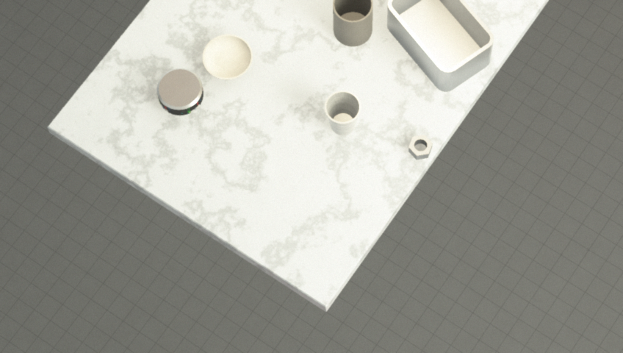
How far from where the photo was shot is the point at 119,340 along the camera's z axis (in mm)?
4016

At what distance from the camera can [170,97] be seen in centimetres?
322.9

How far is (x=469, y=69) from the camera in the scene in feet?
10.59

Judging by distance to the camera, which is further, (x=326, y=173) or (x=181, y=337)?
(x=181, y=337)

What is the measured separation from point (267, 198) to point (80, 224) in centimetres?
105.5

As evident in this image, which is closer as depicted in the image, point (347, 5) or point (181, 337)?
point (347, 5)

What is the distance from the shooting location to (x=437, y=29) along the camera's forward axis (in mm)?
3306

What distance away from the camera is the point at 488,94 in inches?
166.72

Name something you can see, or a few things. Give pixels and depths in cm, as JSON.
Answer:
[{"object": "cup", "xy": [342, 112], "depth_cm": 323.9}, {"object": "bin", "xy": [441, 39], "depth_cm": 329.8}]

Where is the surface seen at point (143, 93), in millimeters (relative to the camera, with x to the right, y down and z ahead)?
(-315, -155, 3271)

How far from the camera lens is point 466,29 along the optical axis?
3296 mm

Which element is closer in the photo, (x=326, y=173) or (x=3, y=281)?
(x=326, y=173)

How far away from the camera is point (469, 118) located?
165.79 inches

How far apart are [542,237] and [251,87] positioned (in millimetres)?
1093

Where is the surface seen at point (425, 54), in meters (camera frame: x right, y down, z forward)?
(0.209, -0.224, 3.209)

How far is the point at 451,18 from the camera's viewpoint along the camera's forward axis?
3.31 m

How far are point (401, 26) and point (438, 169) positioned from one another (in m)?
0.98

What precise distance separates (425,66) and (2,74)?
1423 mm
